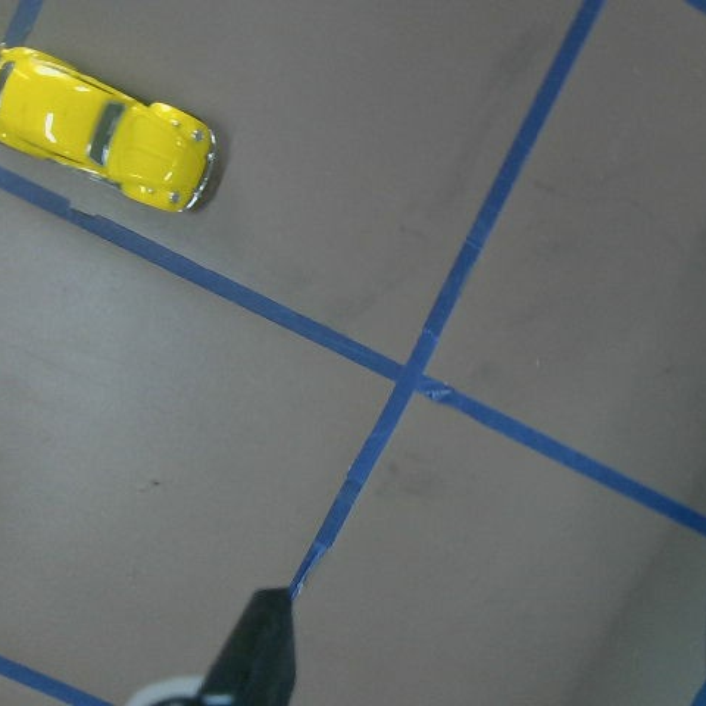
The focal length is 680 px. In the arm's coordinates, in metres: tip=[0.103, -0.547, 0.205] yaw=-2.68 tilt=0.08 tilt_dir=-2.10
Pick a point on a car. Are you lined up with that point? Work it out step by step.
Car: pixel (36, 103)
Going straight down, the gripper lands at: (443, 434)
Offset right in the picture ≈ -0.181 m
Offset up in the picture ≈ 0.163 m
Picture right, in the arm's axes = (cos(yaw), sin(yaw)) = (cos(-2.68), sin(-2.68)) = (-0.895, -0.445)
Picture up, in the arm's axes = (-sin(yaw), cos(yaw)) = (0.445, -0.895)
Move = offset right × picture right + offset up × picture up = -0.181 × (-0.895, -0.445) + 0.163 × (0.445, -0.895) = (0.235, -0.065) m
New position = tip + move = (0.103, -0.547) + (0.235, -0.065) = (0.338, -0.612) m
Length of the move = √(0.235² + (-0.065)²) = 0.244 m
Lined up (within 0.02 m)? 0.244 ≥ 0.02, so no
